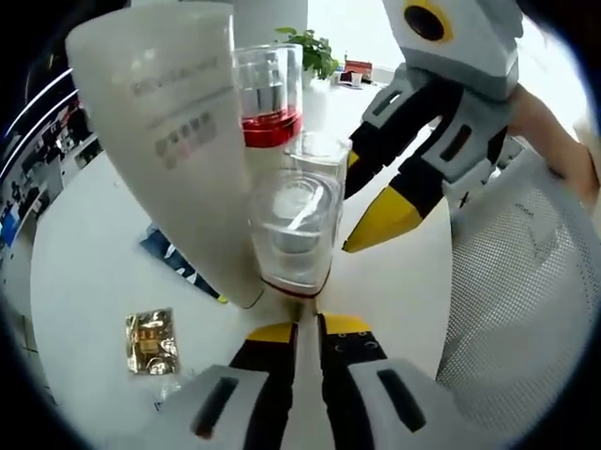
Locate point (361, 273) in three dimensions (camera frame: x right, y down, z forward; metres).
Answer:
(0.052, 0.045, 0.173)

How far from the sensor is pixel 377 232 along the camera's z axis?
97mm

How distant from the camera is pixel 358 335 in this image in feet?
0.25

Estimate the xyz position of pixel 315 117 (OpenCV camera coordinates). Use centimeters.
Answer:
(2.6, -27.0, 44.8)

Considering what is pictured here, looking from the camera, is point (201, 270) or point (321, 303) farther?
point (321, 303)

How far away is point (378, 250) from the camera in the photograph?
0.19 meters

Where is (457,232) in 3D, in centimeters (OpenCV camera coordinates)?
(19.5, 0.9, 19.7)

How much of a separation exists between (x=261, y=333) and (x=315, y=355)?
0.06m

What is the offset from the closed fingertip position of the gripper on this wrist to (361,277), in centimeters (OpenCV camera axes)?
(5.4, -0.3, 4.6)

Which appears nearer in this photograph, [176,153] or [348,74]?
[176,153]

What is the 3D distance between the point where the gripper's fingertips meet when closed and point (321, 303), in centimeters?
3.7

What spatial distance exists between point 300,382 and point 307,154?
14.7 cm

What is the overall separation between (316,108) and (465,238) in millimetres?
516

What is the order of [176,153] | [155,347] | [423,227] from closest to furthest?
[176,153] → [155,347] → [423,227]

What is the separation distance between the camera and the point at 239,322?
14.1cm

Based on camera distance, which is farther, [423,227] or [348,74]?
[348,74]

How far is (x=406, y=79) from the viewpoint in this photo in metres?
0.09

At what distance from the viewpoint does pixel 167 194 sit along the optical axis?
45mm

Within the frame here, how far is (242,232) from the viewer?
81mm

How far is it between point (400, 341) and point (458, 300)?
0.260ft

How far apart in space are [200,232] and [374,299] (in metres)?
0.15

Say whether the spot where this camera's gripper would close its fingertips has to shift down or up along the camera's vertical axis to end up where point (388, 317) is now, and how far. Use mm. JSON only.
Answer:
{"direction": "down", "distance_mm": 28}

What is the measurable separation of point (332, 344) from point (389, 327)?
0.313ft

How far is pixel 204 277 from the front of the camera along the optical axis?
0.08 meters

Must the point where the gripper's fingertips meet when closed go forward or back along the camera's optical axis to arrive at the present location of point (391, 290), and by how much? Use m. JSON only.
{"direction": "forward", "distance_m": 0.036}

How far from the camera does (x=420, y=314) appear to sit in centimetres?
14.2

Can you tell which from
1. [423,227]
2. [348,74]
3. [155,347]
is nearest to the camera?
[155,347]
